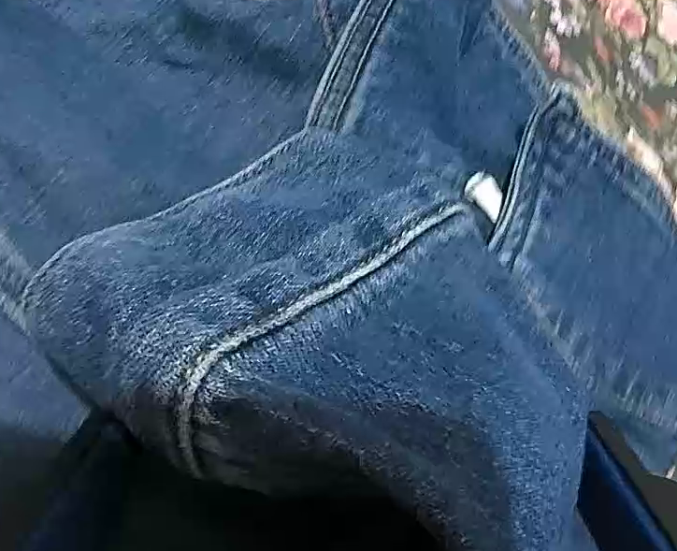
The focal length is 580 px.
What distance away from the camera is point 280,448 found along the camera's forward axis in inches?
3.05

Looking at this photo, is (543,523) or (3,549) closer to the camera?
(3,549)

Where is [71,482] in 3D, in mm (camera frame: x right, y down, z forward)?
(-39, 30, 75)

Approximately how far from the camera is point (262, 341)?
0.262ft

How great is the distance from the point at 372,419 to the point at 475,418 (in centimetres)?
1.6

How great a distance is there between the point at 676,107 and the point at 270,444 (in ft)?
1.295

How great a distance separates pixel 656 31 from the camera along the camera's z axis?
0.367 meters

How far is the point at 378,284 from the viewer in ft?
0.296

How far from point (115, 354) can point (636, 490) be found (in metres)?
0.084

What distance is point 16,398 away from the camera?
0.315ft

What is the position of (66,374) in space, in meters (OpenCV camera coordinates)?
(-0.050, 0.018, 0.098)

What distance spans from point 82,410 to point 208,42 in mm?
109

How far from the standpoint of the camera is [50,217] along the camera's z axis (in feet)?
0.376

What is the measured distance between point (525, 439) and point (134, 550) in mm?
72

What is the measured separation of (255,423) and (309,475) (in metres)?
0.012

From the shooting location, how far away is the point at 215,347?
3.10 inches

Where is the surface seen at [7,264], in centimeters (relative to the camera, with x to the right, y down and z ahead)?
(-6.8, -0.2, 10.5)

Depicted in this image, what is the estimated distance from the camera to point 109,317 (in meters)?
0.089

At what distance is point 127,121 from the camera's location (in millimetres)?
139
